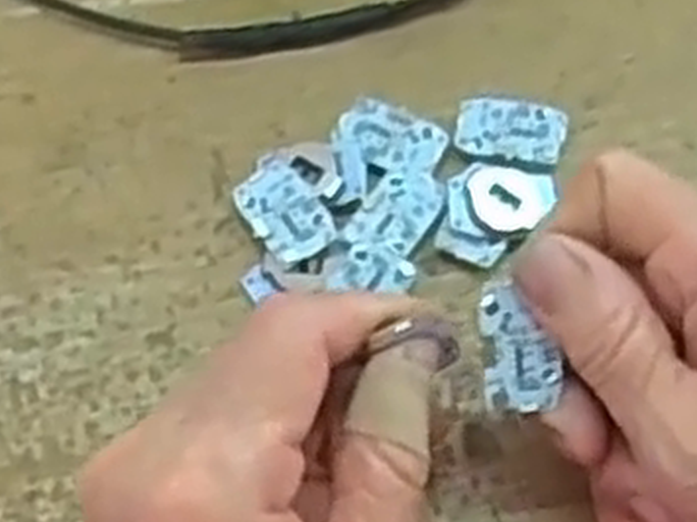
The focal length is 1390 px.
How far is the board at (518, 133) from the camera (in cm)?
38.4
